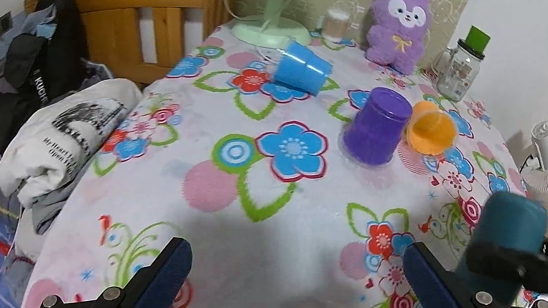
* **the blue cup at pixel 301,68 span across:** 7.2 centimeters
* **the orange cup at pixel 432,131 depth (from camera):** 35.3 centimeters
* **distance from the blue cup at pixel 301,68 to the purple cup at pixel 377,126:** 14.6 centimeters
